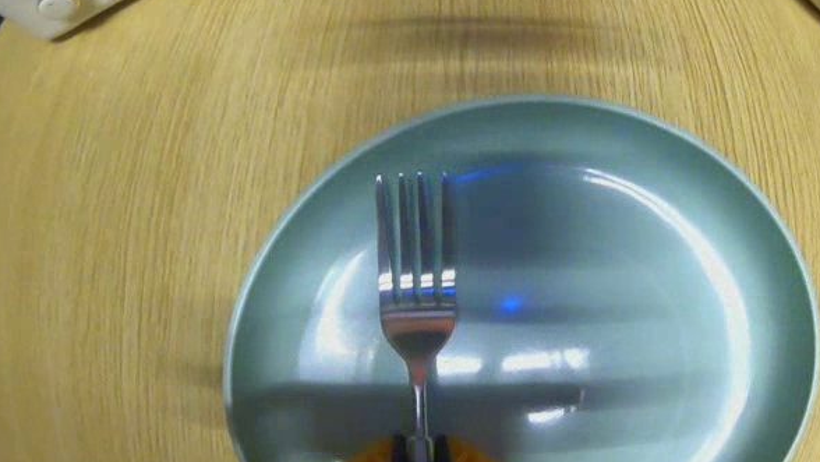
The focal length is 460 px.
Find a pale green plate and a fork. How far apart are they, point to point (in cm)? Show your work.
Pale green plate: at (631, 356), depth ≈ 15.1 cm
Fork: at (420, 314), depth ≈ 14.5 cm
Difference across the image ≈ 7.9 cm
Depth difference = 15.1 - 14.5 = 0.6 cm
Distance = √(difference across the image² + depth difference²) = √(7.9² + 0.6²) = 7.9 cm
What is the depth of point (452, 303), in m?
0.147
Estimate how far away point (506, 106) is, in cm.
13.7
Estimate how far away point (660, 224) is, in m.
0.150
